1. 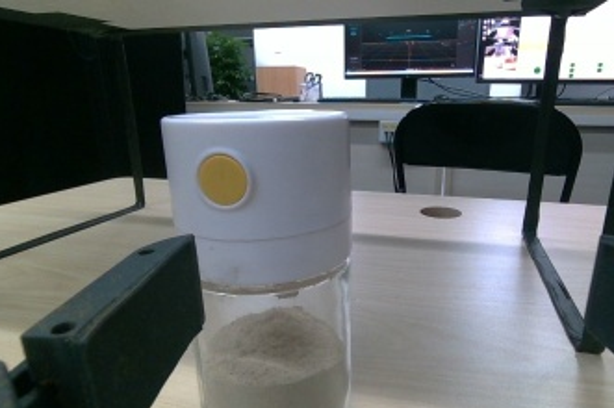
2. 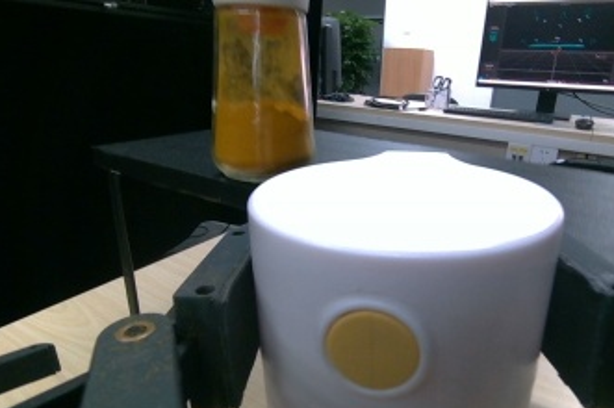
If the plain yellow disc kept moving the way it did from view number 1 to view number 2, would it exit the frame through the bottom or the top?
the bottom
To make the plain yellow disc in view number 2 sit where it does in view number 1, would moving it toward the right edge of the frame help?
no
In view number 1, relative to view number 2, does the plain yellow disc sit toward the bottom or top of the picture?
top
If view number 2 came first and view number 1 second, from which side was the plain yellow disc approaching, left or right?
right
